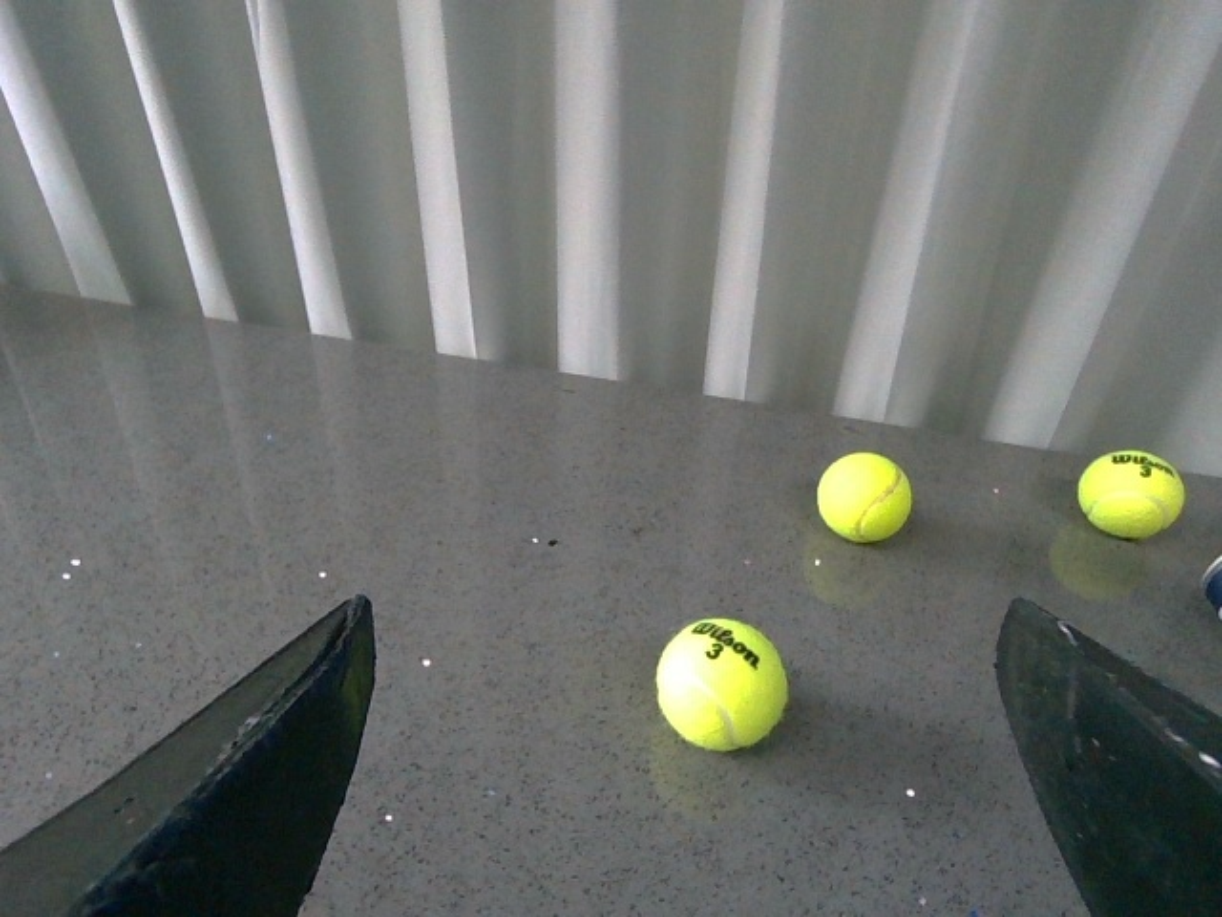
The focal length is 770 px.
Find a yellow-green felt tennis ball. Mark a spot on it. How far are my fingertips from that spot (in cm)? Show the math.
Where the fingertips would meet: at (677, 630), depth ≈ 10.2 cm
Yellow-green felt tennis ball: at (722, 686), depth ≈ 37.5 cm
Forward = object depth − fingertip depth = 37.5 − 10.2 = 27.3 cm
Right of the fingertips ≈ 4.6 cm
Down from the fingertips ≈ 8.6 cm
Straight-line distance = √(forward² + right² + down²) = √(27.3² + 4.6² + 8.6²) = 29.0 cm
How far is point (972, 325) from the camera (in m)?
0.670
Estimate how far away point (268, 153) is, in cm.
74.9
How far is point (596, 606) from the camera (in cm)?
49.1
